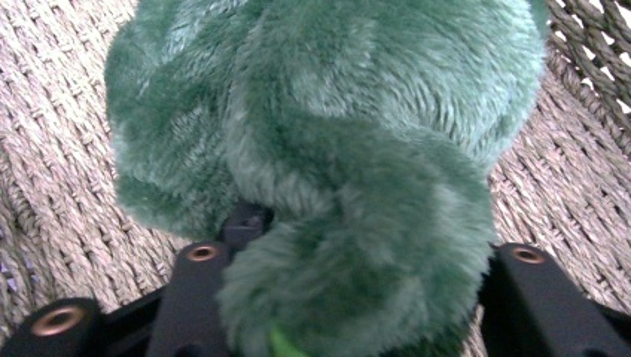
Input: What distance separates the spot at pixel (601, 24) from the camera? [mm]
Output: Maybe 125 mm.
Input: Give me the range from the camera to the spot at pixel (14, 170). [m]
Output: That's 0.160 m.
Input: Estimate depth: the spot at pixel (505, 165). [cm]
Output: Approximately 14.9 cm.
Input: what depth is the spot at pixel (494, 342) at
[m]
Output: Around 0.070 m.
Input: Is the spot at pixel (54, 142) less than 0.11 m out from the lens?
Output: No
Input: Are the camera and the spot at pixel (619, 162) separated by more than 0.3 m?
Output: No
